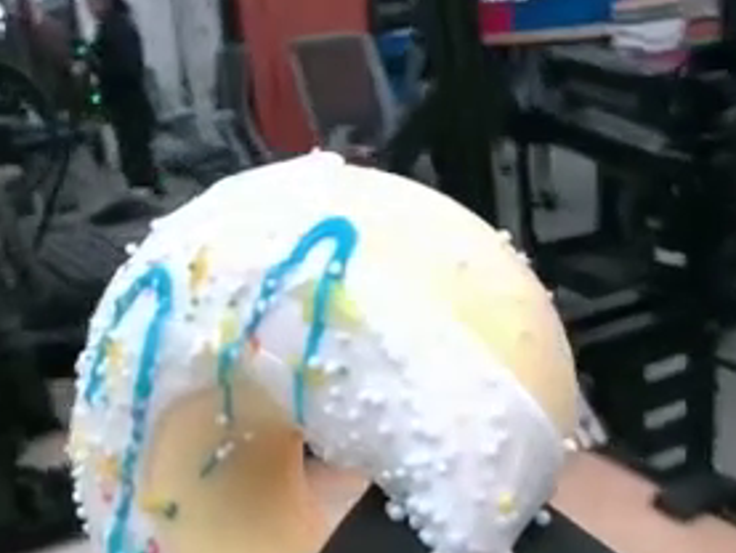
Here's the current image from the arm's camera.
How much distance separates the camera from the point at (668, 392)?
Answer:
74.5 centimeters
depth from camera for the white-iced donut at (325, 424)
Answer:
9.9 centimeters
Compared with the point at (487, 206), is the point at (197, 463) farther from the camera?
Answer:
Nope
